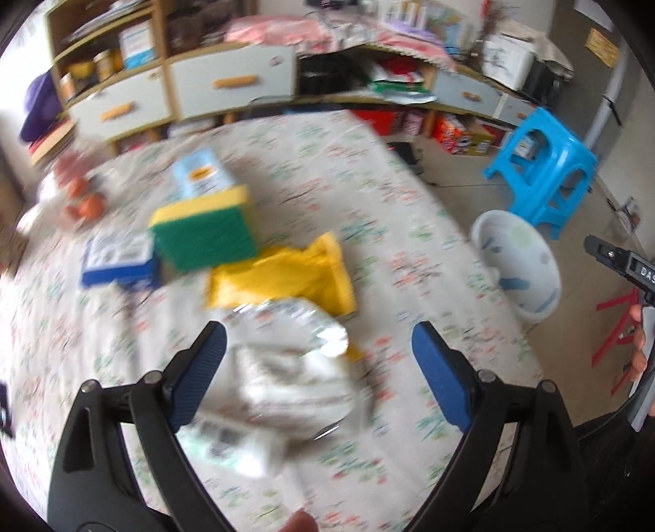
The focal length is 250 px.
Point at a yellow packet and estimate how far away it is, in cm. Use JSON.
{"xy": [315, 274], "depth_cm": 21.2}
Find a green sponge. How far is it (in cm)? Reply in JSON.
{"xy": [205, 231], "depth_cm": 18.1}
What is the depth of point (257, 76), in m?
0.586
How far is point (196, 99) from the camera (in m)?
0.581
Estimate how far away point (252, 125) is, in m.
0.363
